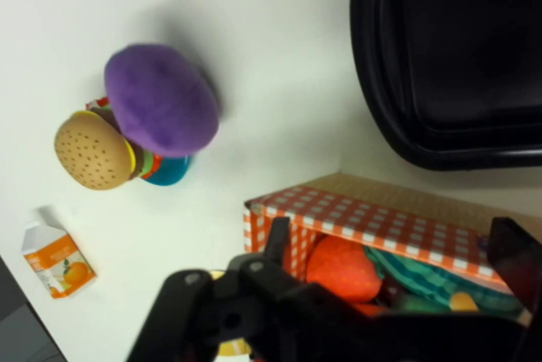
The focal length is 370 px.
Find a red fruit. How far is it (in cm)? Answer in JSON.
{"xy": [343, 268], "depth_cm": 25.5}
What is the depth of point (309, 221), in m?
0.19
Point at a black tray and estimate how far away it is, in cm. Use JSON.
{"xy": [511, 70], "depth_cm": 21.5}
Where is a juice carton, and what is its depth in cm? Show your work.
Location: (59, 261)
Edges: (32, 224), (77, 290)
Apparent size = sqrt((77 - 32)^2 + (290 - 224)^2) = 80 px
Real size ≈ 10.3 cm
Depth = focal length * real size / apparent size = 370 * 10.3 / 80 = 47.6 cm
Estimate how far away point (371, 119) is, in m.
0.26
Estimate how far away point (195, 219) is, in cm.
37.9
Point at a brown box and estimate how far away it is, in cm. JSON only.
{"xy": [365, 216], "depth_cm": 20.3}
